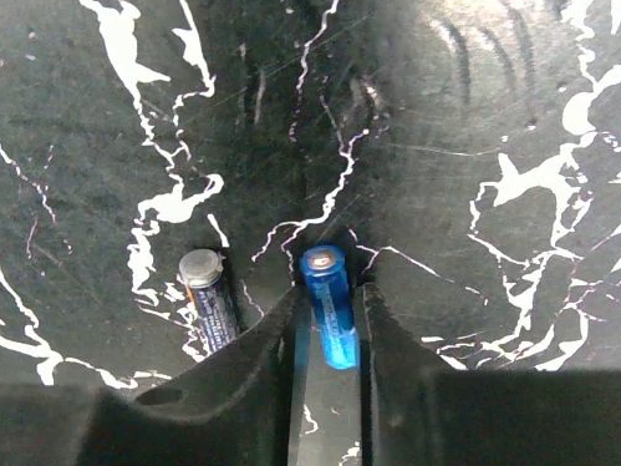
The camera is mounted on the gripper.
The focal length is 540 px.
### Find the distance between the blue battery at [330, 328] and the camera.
about 150 mm

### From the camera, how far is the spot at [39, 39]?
about 103 mm

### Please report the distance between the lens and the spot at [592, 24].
about 95 mm

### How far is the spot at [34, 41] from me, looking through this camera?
about 104 mm

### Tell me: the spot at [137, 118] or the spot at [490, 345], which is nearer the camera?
the spot at [137, 118]

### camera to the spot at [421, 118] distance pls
about 111 mm

